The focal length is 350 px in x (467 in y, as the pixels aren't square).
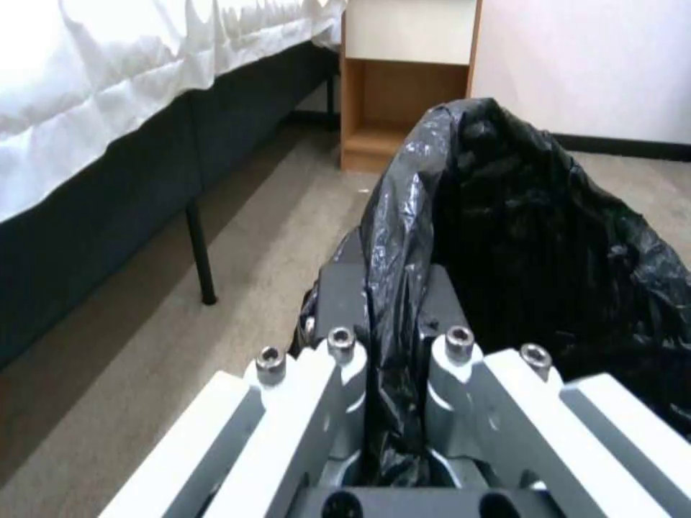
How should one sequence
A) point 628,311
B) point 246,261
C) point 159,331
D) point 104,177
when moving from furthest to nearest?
point 246,261
point 159,331
point 104,177
point 628,311

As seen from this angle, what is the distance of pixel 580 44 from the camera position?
1221 mm

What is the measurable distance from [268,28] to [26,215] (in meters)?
0.498

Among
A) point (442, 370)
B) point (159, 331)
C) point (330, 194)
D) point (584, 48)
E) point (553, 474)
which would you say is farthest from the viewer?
point (584, 48)

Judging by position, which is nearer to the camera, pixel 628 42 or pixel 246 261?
pixel 246 261

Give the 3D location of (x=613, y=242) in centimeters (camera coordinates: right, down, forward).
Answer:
(15.9, -0.7, 20.5)

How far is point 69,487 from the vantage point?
1.520 feet

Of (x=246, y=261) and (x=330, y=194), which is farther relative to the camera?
(x=330, y=194)

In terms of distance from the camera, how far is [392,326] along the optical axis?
0.097 m

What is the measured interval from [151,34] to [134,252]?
22.1cm

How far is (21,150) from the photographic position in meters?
0.269

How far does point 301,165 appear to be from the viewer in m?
1.240

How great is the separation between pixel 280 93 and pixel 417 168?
0.865 meters

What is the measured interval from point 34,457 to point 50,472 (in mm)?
35

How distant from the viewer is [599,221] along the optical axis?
0.199 metres

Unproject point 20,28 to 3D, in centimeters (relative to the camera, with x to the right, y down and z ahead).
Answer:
(-24.1, -12.9, 26.2)

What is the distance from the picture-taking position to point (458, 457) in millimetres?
90

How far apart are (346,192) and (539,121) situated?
817 millimetres

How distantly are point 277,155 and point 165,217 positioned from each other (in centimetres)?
79.7

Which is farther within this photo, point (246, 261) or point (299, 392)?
point (246, 261)

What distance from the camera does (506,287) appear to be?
20.8 cm

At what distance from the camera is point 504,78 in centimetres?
131.9

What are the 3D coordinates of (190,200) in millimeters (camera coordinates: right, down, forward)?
(-262, -74, 599)
